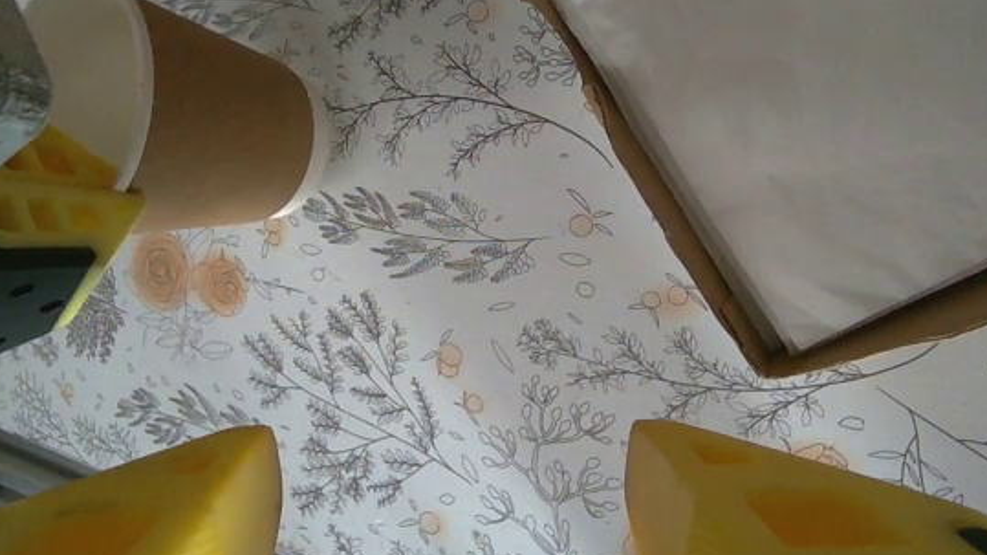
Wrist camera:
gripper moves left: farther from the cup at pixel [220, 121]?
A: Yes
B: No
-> B
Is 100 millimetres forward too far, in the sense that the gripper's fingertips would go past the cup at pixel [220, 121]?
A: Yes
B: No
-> B
